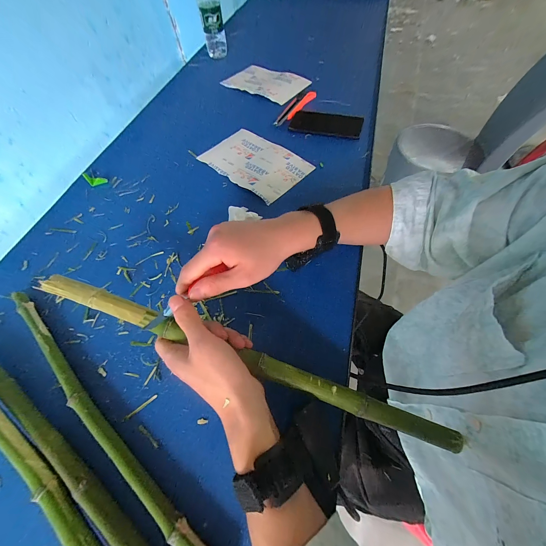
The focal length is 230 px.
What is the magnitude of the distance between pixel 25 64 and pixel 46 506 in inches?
66.01

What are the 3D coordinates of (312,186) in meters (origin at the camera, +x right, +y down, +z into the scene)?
(0.081, -0.178, 0.477)

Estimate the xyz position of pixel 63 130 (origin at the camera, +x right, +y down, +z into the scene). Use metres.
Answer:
(-1.064, -0.722, 1.187)

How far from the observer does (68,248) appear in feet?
1.40

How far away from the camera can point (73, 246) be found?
429 mm

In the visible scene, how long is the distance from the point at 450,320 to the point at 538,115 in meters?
0.95

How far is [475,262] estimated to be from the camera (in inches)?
11.74

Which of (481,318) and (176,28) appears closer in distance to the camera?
(481,318)

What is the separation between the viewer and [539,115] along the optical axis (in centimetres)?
77.6

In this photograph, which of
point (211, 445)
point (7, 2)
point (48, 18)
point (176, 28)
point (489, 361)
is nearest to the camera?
point (489, 361)

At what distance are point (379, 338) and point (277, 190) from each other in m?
0.41

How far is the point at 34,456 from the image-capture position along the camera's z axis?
25.6 cm

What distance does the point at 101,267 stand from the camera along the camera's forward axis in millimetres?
401

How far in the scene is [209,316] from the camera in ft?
1.11

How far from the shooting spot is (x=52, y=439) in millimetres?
267

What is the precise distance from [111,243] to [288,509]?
1.505ft

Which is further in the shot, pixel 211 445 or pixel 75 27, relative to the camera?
pixel 75 27

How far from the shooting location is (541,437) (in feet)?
0.58

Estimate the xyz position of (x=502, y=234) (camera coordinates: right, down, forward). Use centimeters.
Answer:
(25.5, -4.2, 26.0)

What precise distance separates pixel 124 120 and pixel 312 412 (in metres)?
1.87

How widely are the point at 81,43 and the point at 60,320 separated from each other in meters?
1.62

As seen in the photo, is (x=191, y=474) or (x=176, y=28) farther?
(x=176, y=28)

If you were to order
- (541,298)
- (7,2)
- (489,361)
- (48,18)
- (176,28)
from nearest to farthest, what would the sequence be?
(541,298)
(489,361)
(7,2)
(48,18)
(176,28)
